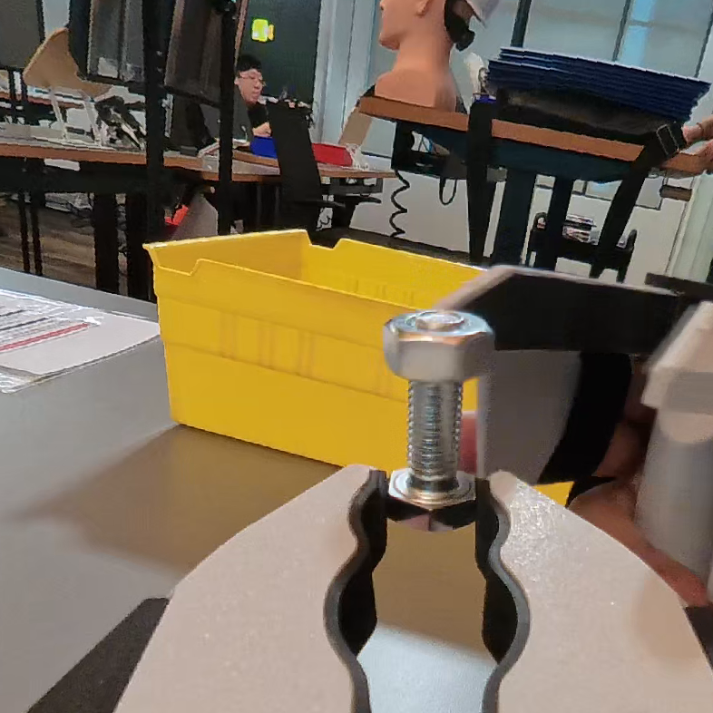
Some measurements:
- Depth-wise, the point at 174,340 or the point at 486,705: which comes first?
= point at 486,705
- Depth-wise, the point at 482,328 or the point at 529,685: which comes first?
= point at 529,685
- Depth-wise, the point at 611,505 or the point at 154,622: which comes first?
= point at 154,622
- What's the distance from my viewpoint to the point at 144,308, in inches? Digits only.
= 29.3
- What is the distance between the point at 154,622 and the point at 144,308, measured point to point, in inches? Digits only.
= 26.8
